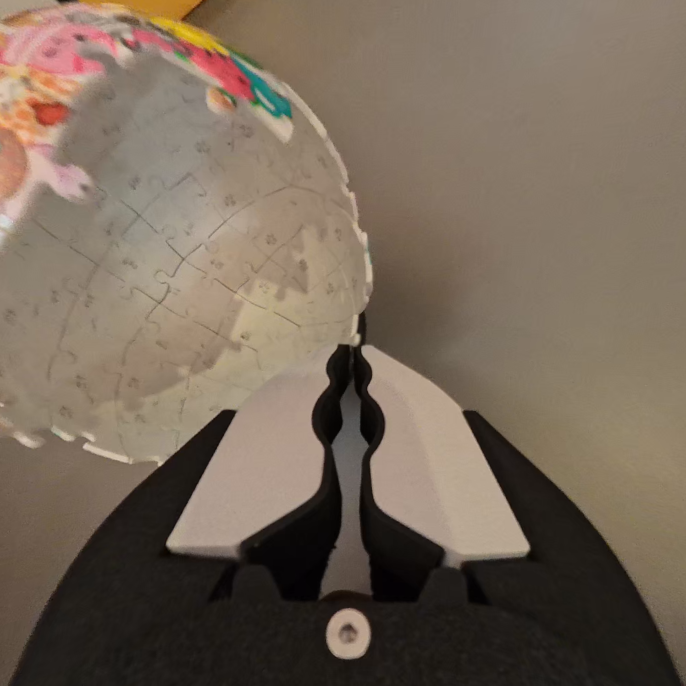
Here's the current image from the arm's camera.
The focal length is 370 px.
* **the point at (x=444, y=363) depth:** 16 cm
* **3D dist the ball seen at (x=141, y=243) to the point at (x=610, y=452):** 17 cm
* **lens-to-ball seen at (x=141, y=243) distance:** 9 cm
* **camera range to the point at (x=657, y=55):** 17 cm
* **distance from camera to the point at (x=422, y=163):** 19 cm
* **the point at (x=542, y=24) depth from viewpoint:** 19 cm
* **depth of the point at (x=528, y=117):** 18 cm
